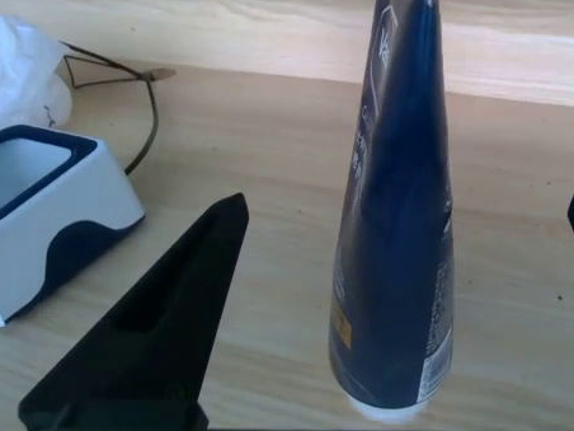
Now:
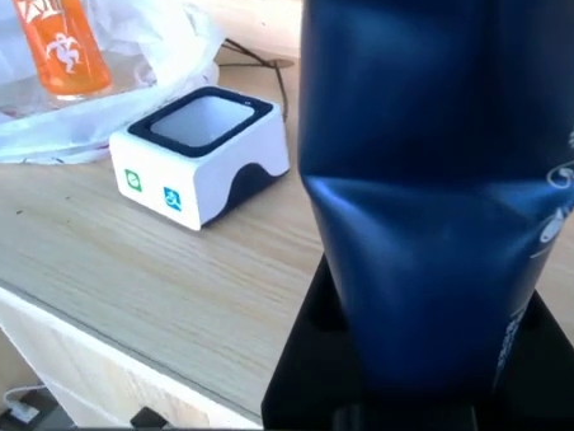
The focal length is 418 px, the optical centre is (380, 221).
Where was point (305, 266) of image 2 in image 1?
hidden
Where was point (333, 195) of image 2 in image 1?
moved
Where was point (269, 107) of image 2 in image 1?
[93, 145]
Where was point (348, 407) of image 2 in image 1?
on the gripper
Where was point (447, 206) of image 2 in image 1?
moved
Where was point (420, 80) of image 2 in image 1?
moved
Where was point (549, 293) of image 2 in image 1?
[463, 335]
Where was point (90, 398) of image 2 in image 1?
out of view
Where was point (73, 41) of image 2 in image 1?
out of view
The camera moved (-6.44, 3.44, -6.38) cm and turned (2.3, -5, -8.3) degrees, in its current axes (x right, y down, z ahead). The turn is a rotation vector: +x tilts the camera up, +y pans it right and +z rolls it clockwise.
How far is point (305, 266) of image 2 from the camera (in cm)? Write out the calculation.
Same point in image 1: hidden, so can't triangulate
Estimated depth ~ 31.0 cm
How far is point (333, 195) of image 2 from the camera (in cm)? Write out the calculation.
Same point in image 1: it moved, so can't triangulate
Estimated depth ~ 5.1 cm
